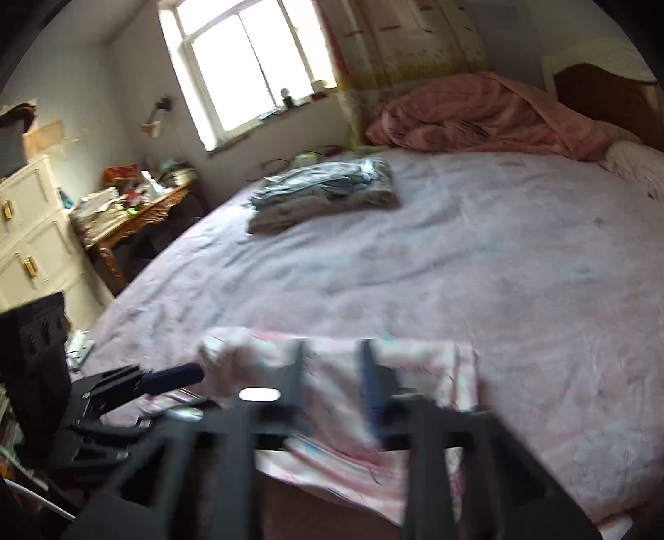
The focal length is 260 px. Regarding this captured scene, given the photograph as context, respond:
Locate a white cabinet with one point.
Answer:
[28,232]

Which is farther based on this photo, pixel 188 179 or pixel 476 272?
pixel 188 179

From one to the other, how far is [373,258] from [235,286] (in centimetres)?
23.1

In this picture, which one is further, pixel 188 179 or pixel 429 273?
pixel 188 179

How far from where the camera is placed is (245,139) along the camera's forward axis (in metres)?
1.34

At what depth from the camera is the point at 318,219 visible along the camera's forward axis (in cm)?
52.1

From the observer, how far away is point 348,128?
1.13 m

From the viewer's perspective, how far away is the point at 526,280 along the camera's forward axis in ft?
0.68

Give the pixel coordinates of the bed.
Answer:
[456, 257]

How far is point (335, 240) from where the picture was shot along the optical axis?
426 millimetres

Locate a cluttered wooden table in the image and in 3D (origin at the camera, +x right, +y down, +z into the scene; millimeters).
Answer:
(136,207), at (-1151, -426, 1131)

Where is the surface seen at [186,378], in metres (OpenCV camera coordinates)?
(-0.114, 0.077, 0.166)

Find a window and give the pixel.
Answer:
[249,70]

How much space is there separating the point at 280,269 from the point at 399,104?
87.0 cm

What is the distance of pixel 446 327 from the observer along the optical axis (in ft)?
0.68

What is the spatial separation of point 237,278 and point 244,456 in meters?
0.40

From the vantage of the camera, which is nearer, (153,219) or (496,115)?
(496,115)

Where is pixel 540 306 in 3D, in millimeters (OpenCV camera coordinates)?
(190, 24, 174)

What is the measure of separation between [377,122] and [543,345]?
44.78 inches

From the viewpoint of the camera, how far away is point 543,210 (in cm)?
29.8

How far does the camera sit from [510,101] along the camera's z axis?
575mm
